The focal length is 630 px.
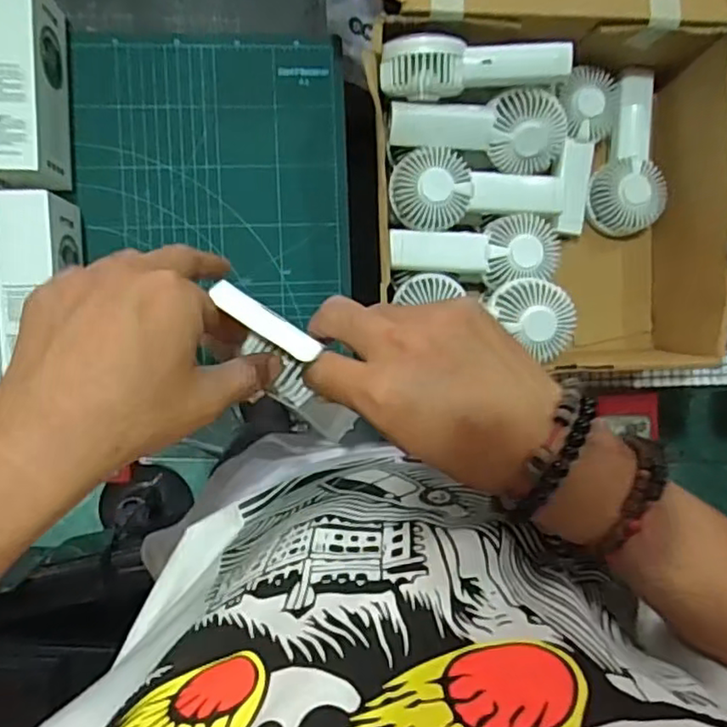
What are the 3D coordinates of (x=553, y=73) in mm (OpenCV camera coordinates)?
(141, -215, 464)

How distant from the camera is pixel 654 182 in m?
0.55

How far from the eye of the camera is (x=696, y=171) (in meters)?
0.53

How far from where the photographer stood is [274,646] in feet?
0.74

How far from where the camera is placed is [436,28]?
0.47m

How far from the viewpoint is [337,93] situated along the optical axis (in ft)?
1.78

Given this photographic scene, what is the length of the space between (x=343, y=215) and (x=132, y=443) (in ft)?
1.12

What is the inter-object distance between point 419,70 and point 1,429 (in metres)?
0.38

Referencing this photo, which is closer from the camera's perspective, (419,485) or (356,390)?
(356,390)

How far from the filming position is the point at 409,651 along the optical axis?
23.5cm

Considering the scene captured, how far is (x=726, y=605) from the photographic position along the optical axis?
0.29m

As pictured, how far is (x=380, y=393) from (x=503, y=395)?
57 mm

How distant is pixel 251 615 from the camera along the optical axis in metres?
0.25

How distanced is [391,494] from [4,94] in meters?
0.40

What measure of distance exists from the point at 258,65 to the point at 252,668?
0.48 metres

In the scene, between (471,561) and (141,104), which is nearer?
(471,561)

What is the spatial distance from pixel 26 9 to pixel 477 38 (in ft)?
1.08

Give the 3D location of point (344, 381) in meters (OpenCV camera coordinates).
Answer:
(-0.009, 0.009, 0.292)

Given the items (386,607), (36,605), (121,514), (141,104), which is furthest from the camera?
(121,514)

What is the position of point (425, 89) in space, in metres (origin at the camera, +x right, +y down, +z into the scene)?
(0.047, -0.208, 0.475)

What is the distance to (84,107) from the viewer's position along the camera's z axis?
52.0 centimetres

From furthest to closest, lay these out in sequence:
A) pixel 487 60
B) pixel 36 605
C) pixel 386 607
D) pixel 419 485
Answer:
1. pixel 36 605
2. pixel 487 60
3. pixel 419 485
4. pixel 386 607

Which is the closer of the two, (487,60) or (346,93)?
(487,60)
